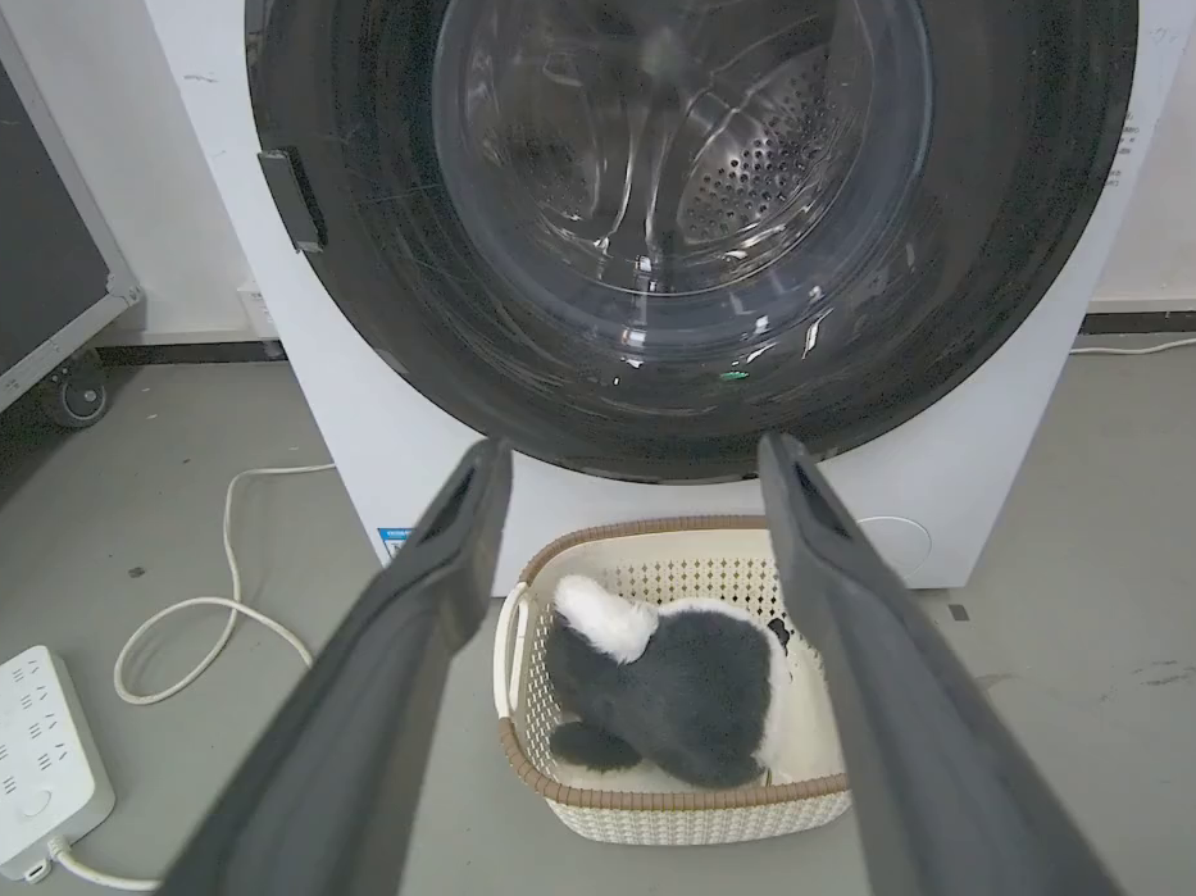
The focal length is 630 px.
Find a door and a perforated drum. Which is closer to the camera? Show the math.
Door: at (992, 231), depth: about 37.1 cm
Perforated drum: at (754, 165), depth: about 43.5 cm
Depths: 37.1 < 43.5
Closer: door
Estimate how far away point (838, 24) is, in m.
0.37
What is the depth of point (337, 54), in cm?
34.1
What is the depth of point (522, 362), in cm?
45.6
